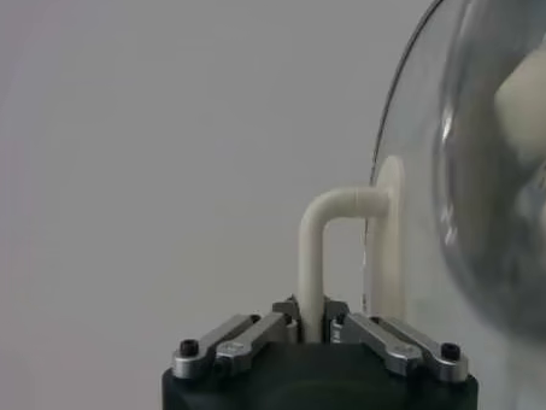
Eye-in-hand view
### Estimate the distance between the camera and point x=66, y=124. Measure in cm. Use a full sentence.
The distance from the camera to point x=66, y=124 comes out to 56.7 cm.

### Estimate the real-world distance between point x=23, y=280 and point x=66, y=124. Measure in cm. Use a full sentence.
Measured in 3D, the distance from point x=23, y=280 to point x=66, y=124 is 22.1 cm.

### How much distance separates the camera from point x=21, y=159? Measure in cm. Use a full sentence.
The distance from the camera to point x=21, y=159 comes out to 56.7 cm.

